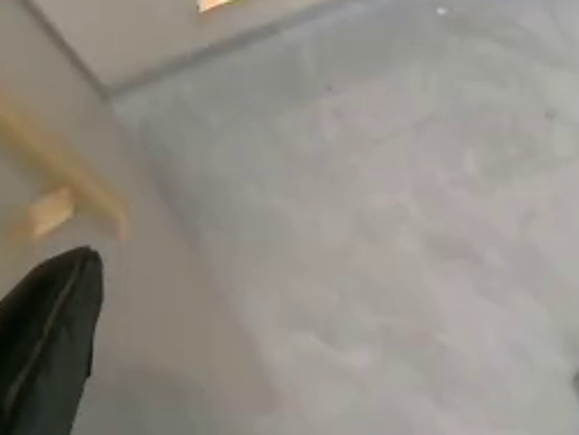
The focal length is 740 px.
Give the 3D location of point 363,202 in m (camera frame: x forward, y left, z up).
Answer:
(0.814, -0.081, 0.015)

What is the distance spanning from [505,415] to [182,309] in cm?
35.7

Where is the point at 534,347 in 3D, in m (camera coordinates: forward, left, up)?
(0.729, -0.247, -0.131)

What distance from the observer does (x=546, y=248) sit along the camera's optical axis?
0.761m

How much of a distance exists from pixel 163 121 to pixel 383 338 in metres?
0.357

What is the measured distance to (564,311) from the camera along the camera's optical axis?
2.414 ft

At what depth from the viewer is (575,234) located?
75.9 cm

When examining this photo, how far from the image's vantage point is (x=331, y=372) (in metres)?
0.763

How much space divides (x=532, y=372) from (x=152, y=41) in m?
0.487

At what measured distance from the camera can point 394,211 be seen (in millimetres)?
805

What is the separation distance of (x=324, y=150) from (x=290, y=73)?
0.102 metres

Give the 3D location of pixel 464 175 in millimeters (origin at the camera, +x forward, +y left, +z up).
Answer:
(802, -189, 44)

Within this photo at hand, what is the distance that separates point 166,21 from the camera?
70.2cm

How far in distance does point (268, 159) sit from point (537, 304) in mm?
331

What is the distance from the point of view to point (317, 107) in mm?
855

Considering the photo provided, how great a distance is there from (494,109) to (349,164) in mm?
168

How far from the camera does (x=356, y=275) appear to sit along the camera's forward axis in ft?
2.596

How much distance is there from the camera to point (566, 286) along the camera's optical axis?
29.28 inches
